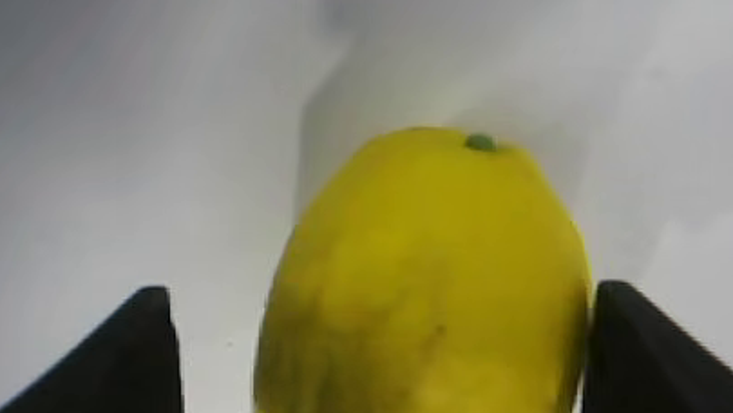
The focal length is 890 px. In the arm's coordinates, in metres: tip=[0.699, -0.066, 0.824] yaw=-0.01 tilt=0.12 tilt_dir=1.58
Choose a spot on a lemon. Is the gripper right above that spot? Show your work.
Lemon: at (418, 354)
Where the gripper would land: (377, 346)
Gap right in the picture ≈ 0.005 m
Gap up in the picture ≈ 0.008 m
Picture right, in the arm's axes = (cos(yaw), sin(yaw)) = (cos(-0.01), sin(-0.01)) = (1.000, -0.010)
Picture up, in the arm's axes = (-sin(yaw), cos(yaw)) = (0.010, 1.000)
Move = gap right · picture right + gap up · picture up = 0.005 · (1.000, -0.010) + 0.008 · (0.010, 1.000) = (0.005, 0.008) m
Target = tip + move = (0.699, -0.066) + (0.005, 0.008) = (0.704, -0.058) m
Length of the move = √(0.005² + 0.008²) = 0.009 m
Lined up (within 0.02 m)? 0.009 < 0.02, so yes
